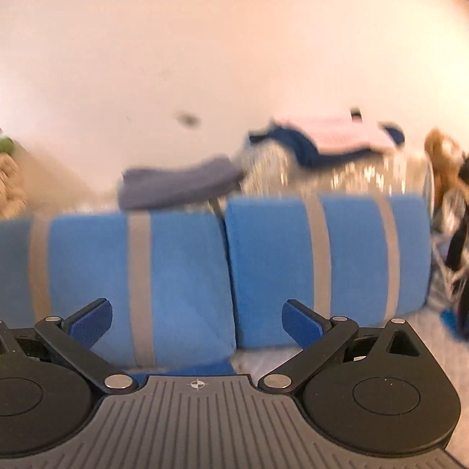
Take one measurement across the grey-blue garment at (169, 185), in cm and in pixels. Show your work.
Physical span ≈ 30.2 cm
Edge pixels: (119, 192), (243, 175)
Span in pixels = √((243 - 119)² + (192 - 175)²) = 125 px
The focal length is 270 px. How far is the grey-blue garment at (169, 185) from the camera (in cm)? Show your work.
Distance from the camera = focal length · physical span / span in pixels = 270 · 30.2 / 125 = 65.2 cm
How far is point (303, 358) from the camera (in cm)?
6.6
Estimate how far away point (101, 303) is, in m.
0.113
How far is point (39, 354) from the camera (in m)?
0.077
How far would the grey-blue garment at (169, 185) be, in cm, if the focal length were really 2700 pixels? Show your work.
Distance from the camera = focal length · physical span / span in pixels = 2700 · 30.2 / 125 = 652.3 cm
